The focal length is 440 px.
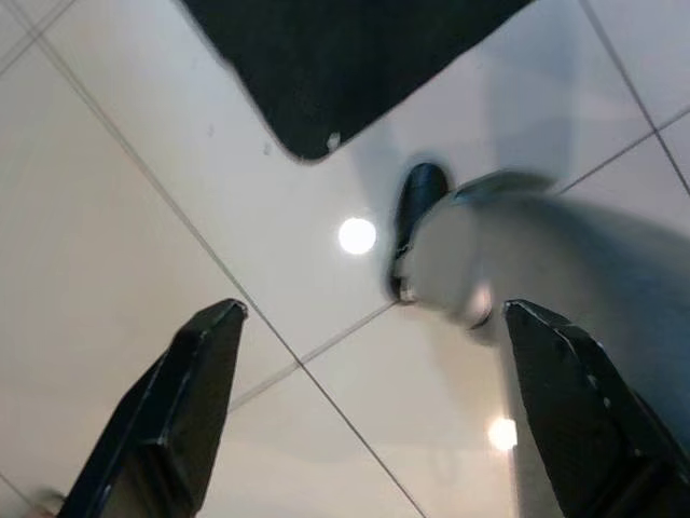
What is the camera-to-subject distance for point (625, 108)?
1.885ft

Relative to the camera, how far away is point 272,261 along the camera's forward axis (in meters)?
0.65

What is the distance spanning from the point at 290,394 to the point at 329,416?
7.4 cm

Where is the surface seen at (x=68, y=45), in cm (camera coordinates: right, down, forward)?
(-37.8, -29.2, 59.6)

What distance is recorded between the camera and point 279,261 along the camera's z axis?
652 millimetres

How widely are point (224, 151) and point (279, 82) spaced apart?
0.395 ft

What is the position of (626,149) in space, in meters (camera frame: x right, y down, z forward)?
(0.374, -0.149, 0.585)

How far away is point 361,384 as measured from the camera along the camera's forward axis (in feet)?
2.25

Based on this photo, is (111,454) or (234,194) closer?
(111,454)

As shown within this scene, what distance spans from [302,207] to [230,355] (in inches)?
20.79

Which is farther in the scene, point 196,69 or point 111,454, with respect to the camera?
point 196,69

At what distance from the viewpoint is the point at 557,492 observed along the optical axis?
86 mm

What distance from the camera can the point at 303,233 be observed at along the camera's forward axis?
0.64 meters

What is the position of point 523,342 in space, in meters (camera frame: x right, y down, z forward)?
(0.042, 0.019, 0.104)

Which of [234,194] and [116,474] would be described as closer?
[116,474]

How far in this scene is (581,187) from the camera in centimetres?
59.5

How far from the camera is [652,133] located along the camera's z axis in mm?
580

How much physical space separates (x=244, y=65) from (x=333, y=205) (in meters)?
0.22

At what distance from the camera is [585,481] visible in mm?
76

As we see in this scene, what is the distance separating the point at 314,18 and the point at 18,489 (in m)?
0.94

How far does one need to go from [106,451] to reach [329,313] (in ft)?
1.97
